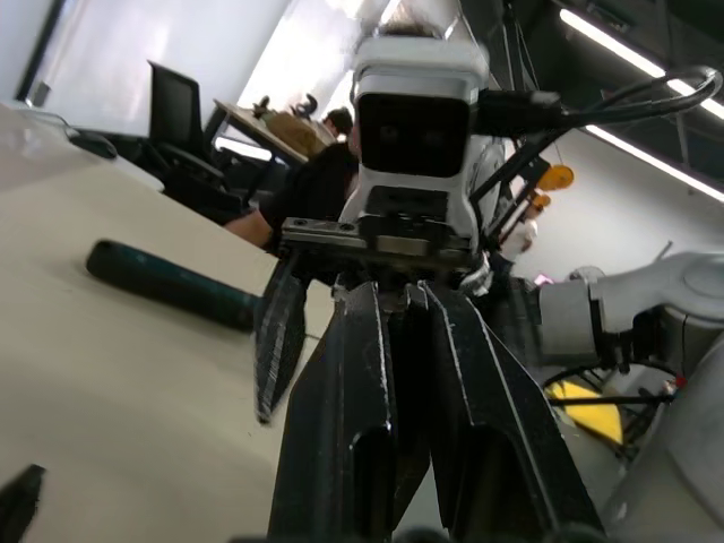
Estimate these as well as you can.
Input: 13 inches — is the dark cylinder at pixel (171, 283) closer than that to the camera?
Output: no
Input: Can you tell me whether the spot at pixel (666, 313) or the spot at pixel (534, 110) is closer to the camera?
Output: the spot at pixel (534, 110)
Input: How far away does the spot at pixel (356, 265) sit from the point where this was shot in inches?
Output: about 7.4 inches
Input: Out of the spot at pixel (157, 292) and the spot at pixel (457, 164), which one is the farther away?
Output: the spot at pixel (157, 292)
